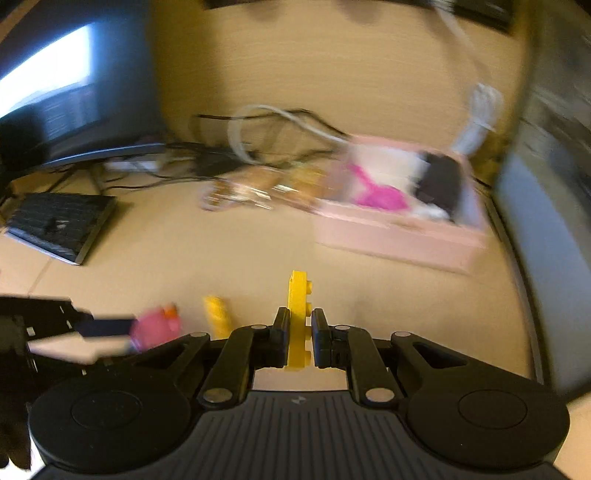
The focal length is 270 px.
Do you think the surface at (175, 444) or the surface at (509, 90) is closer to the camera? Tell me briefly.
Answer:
Looks like the surface at (175, 444).
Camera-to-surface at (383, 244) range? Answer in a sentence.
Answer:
I'd estimate 31.4 cm.
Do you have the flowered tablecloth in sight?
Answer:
No
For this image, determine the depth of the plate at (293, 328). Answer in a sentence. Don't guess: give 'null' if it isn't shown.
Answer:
null
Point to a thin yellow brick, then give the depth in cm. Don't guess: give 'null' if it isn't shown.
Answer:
(298, 314), 12.7 cm
